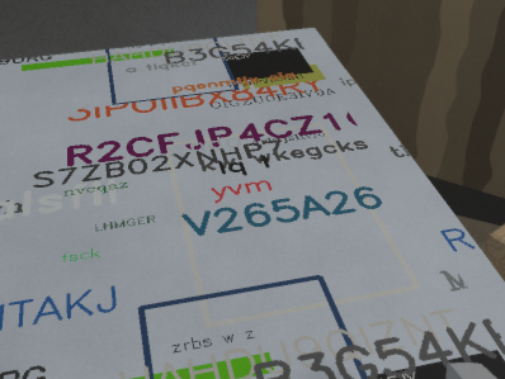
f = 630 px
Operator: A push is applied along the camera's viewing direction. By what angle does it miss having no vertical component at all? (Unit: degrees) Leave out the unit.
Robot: 38
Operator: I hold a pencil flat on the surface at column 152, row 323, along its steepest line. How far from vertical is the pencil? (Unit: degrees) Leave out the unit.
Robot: 90
